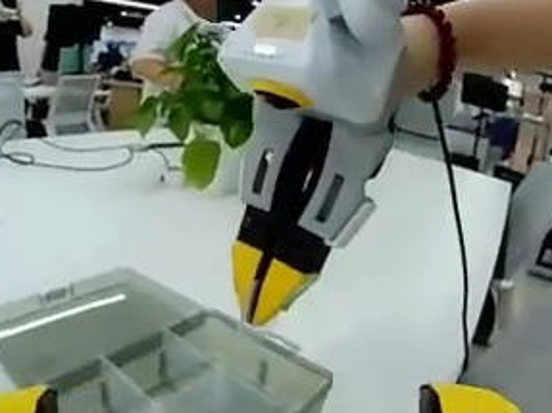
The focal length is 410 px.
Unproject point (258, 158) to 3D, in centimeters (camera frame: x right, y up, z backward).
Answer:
(-1.0, 2.7, -23.0)

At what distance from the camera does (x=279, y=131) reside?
0.730 ft

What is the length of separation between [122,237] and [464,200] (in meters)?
0.93

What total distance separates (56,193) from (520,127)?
17.035 feet

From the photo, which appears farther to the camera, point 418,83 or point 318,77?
point 418,83

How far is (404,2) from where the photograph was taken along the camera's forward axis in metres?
0.14

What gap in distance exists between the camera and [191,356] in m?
0.25

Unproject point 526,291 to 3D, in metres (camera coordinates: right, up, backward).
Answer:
(1.699, -0.552, -2.320)

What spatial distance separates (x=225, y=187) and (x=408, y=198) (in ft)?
1.56

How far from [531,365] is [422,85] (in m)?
0.22

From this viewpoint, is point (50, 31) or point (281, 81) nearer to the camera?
point (281, 81)

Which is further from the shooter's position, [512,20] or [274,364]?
[274,364]

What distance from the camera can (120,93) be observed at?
3871mm

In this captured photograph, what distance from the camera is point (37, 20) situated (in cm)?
433.3

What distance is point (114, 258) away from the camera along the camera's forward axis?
45.5cm

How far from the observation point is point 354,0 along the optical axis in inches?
5.31

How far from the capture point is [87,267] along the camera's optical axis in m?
0.42

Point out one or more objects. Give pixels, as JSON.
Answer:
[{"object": "box", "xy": [158, 396]}]
